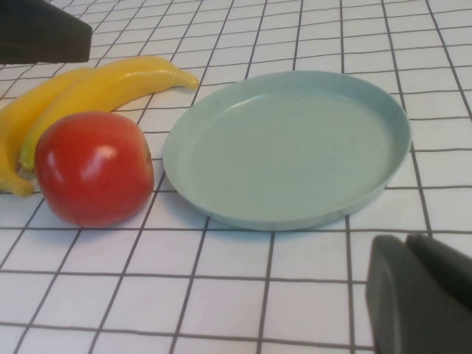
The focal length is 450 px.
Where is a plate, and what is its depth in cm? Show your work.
Location: (289, 150)
Endpoints: (163, 164), (410, 137)
Span in pixels = sqrt((410 - 163)^2 + (164 - 137)^2) = 248 px
Physical span ≈ 18.9 cm
Distance from the camera = focal length * physical span / span in pixels = 450 * 18.9 / 248 = 34.3 cm
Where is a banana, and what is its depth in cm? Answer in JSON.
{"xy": [18, 114], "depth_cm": 40.8}
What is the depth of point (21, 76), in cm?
58.6
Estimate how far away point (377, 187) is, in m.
0.298
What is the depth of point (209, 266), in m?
0.295
